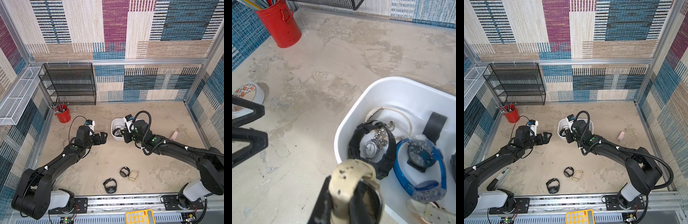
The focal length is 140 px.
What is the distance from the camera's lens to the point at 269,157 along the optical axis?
0.295 meters

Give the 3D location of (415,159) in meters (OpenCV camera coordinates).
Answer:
(0.111, 0.068, 0.230)

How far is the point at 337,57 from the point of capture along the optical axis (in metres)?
0.388

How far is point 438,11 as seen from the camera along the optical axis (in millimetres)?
366

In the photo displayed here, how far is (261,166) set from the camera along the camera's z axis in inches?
11.42

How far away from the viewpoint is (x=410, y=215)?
208 mm

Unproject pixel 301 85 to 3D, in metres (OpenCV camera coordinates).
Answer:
(-0.111, -0.064, 0.368)

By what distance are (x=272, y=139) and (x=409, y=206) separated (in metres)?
0.277

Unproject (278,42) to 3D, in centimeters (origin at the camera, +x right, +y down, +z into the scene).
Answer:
(-21.4, -21.2, 45.2)

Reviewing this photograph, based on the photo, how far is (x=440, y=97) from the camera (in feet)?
0.694

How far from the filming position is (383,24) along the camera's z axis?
410 millimetres

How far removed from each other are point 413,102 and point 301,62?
0.317 meters

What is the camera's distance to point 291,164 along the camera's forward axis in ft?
0.915

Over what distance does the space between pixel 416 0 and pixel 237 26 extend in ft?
1.942

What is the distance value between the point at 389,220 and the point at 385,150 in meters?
0.092

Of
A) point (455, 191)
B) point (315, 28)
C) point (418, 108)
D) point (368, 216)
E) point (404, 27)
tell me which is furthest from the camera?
point (315, 28)

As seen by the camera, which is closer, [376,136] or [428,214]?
[428,214]

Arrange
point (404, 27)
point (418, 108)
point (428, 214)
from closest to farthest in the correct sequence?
point (428, 214) → point (418, 108) → point (404, 27)

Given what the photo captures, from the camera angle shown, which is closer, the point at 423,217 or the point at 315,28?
the point at 423,217

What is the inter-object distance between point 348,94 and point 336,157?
161 millimetres

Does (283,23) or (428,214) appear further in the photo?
(283,23)

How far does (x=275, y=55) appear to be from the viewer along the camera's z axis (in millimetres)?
456

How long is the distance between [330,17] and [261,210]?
0.535m
